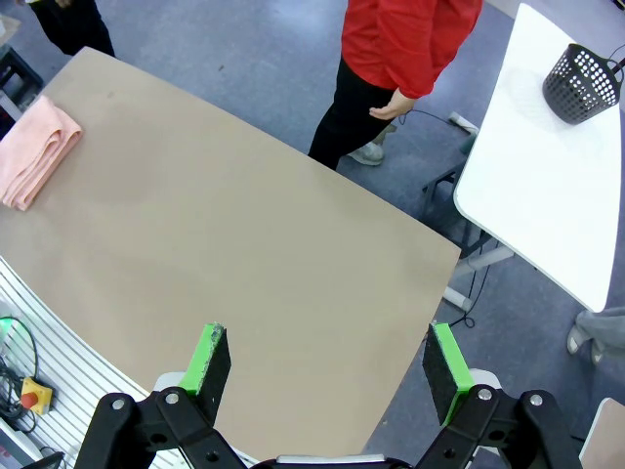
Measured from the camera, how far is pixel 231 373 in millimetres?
633

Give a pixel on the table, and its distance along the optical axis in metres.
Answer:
(243, 225), 0.710 metres

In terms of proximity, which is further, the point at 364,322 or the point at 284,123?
the point at 284,123

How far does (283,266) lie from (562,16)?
126.82 inches

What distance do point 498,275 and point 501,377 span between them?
21.66 inches

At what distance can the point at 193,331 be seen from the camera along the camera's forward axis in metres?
0.644

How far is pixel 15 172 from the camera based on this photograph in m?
0.641

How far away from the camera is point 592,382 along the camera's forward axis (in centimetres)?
162.2

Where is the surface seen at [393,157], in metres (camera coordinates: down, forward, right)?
(-0.444, 1.820, 0.422)

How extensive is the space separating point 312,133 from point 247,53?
2.261ft

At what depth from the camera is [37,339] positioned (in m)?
0.709

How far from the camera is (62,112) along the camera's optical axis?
706mm

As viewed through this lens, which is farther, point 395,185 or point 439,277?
point 395,185

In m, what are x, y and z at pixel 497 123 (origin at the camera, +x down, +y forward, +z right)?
(-0.336, 0.878, 0.525)

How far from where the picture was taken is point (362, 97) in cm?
86.7

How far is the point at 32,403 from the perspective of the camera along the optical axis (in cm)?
59.1

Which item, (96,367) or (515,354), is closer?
(96,367)

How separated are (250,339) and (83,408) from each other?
0.519m
